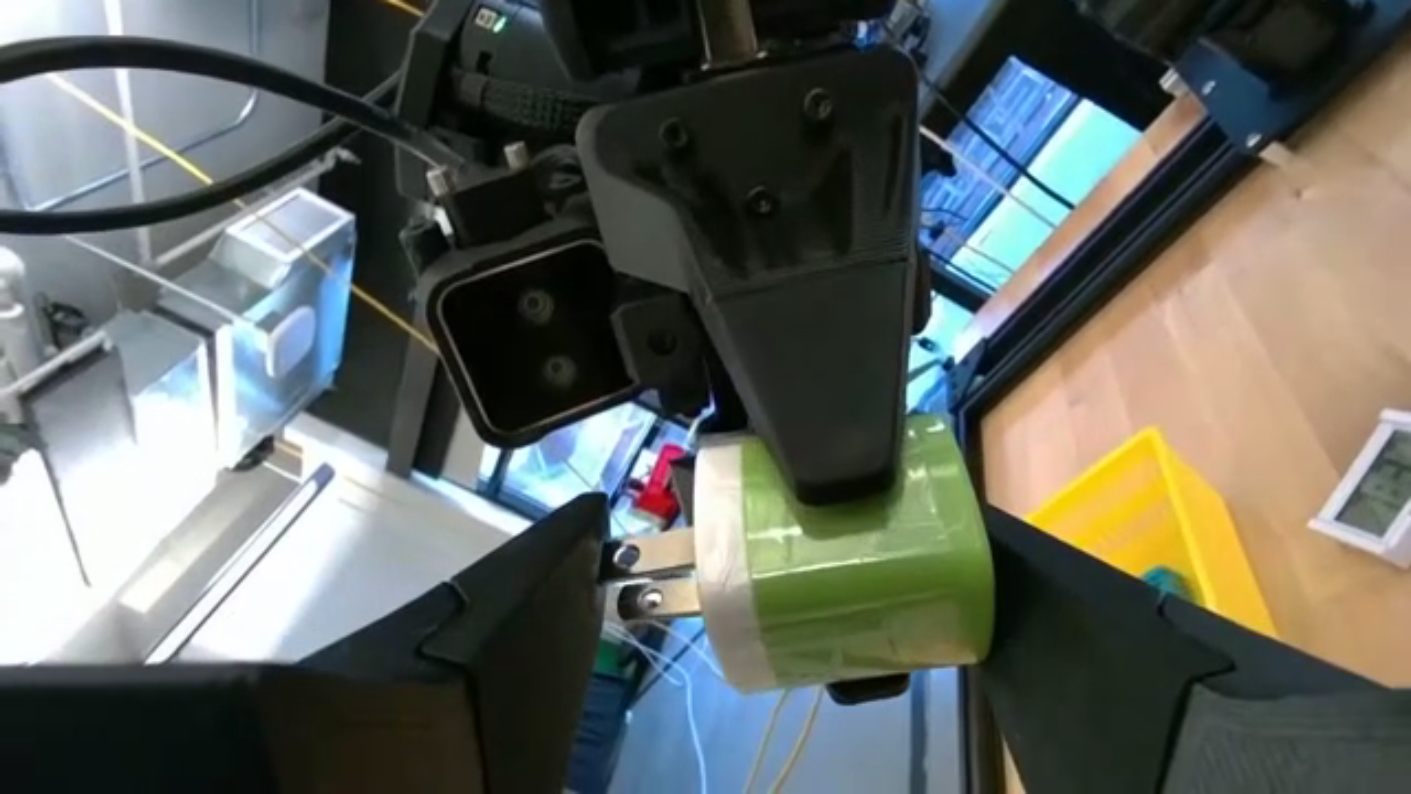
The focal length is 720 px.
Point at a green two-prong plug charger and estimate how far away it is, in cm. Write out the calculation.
Pixel: (849, 585)
Edge pixels: (697, 573), (985, 534)
Size in the image = sqrt((985 - 697)^2 + (573 - 534)^2) = 291 px
True size: about 3.5 cm
Distance = focal length * true size / size in the image = 720 * 3.5 / 291 = 8.7 cm
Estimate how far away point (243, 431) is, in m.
3.416
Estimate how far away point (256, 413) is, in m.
3.428
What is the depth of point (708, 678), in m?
3.805
